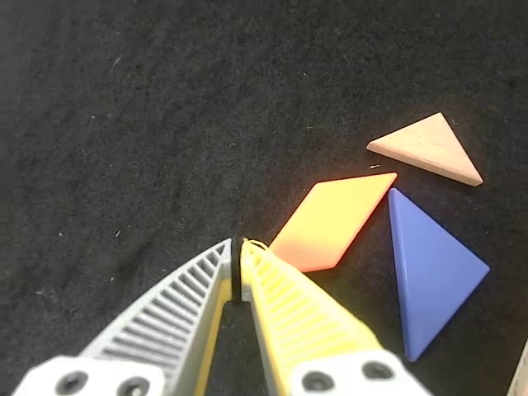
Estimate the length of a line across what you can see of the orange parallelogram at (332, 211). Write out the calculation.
Real span ≈ 2.5 cm
Opposite edges: (307, 193), (359, 231)
Span in pixels = √((359 − 307)² + (231 − 193)²) = 64 px
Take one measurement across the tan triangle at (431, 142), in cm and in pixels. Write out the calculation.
Real span ≈ 2.5 cm
Opposite edges: (423, 168), (441, 115)
Span in pixels = √((441 − 423)² + (168 − 115)²) = 56 px
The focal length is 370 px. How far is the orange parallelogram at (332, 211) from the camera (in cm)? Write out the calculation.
Depth = focal length × real span ÷ span in pixels = 370 × 2.5 ÷ 64 = 14.5 cm
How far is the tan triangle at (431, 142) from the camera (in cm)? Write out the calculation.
Depth = focal length × real span ÷ span in pixels = 370 × 2.5 ÷ 56 = 16.5 cm
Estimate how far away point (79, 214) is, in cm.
16.5
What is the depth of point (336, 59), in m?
0.179
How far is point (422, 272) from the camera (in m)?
0.144
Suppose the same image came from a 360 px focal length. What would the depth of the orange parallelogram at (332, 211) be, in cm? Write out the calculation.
Depth = focal length × real span ÷ span in pixels = 360 × 2.5 ÷ 64 = 14.1 cm
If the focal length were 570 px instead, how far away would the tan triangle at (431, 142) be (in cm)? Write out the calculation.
Depth = focal length × real span ÷ span in pixels = 570 × 2.5 ÷ 56 = 25.4 cm
